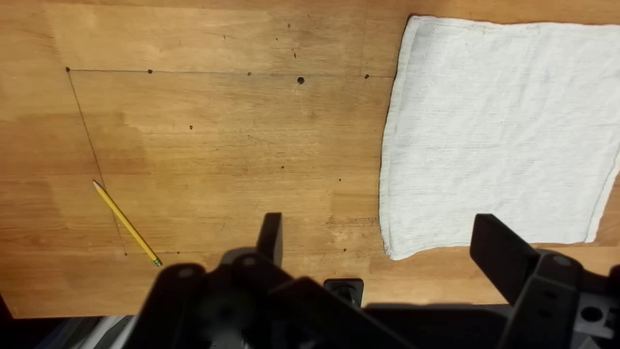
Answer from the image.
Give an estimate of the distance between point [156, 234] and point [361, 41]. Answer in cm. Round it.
44
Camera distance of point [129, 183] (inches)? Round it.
21
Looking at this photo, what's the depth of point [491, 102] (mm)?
517
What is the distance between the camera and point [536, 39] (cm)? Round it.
48
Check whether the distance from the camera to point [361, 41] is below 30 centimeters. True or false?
false
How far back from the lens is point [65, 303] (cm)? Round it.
65
